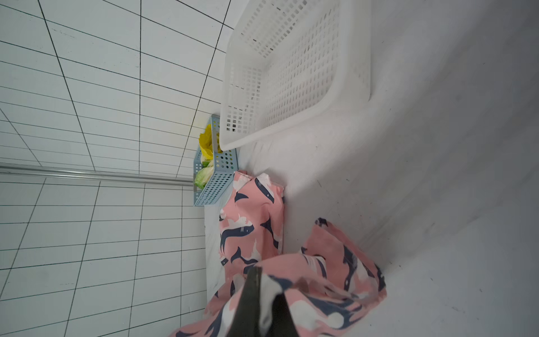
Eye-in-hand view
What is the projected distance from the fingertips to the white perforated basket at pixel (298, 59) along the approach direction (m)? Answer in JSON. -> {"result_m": 0.398}
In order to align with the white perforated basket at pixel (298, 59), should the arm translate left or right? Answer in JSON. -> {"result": "right"}
